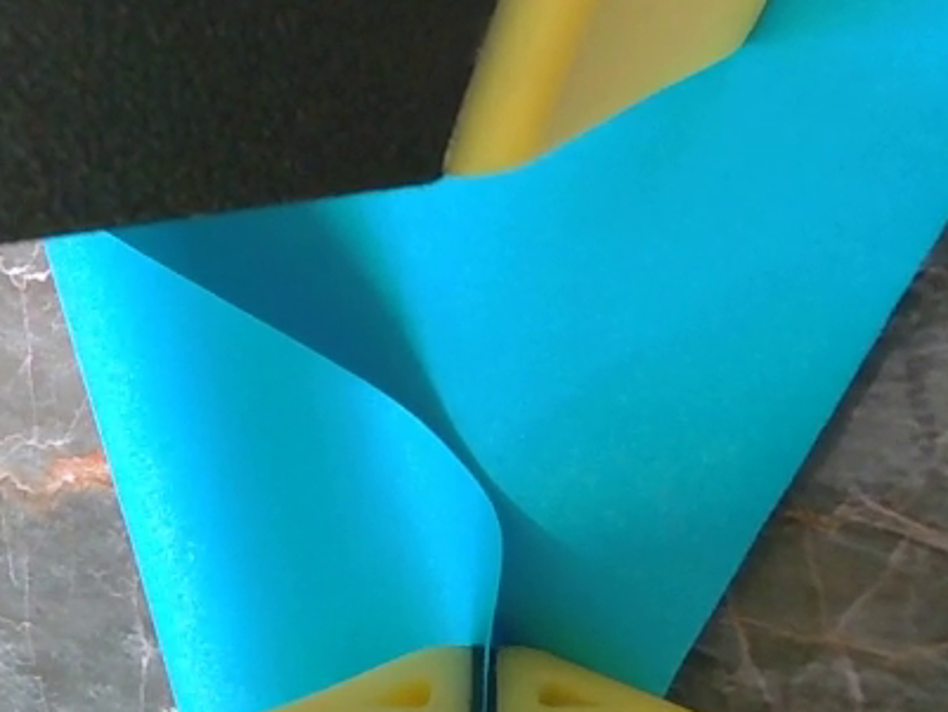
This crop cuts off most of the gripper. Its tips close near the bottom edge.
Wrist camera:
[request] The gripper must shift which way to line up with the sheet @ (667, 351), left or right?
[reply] right
